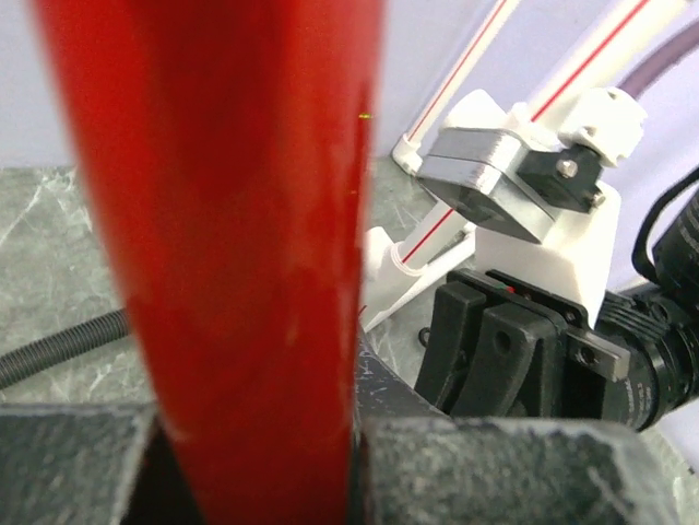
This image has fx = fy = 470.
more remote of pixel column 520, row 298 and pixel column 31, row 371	pixel column 31, row 371
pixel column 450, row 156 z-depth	6.7 inches
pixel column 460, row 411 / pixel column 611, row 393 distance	2.0 inches
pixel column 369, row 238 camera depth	15.6 inches
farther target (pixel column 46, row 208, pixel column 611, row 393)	pixel column 46, row 208
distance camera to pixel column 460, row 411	6.9 inches
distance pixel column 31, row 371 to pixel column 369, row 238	11.5 inches
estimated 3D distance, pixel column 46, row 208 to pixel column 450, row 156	17.8 inches
